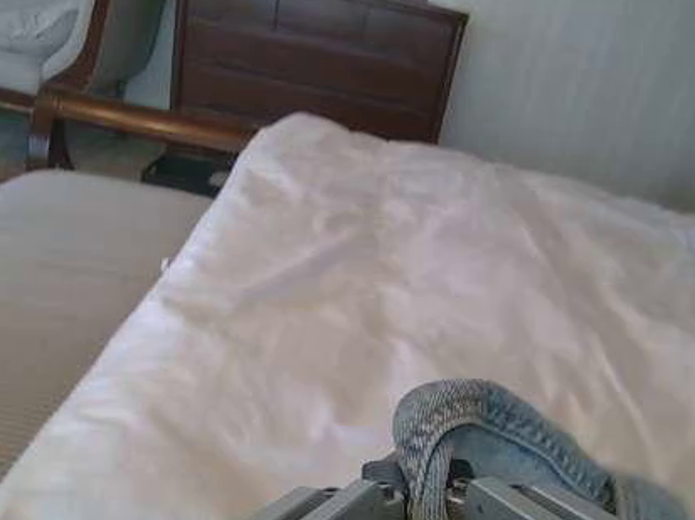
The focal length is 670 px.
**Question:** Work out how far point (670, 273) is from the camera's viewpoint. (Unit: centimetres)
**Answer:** roughly 103.2 centimetres

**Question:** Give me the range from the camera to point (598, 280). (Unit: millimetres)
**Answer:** roughly 916 millimetres

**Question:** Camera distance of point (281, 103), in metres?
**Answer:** roughly 2.871 metres

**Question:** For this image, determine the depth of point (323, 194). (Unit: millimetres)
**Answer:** roughly 999 millimetres

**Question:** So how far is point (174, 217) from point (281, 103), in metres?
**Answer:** roughly 1.700 metres

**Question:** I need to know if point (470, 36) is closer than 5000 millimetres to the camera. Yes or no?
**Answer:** yes

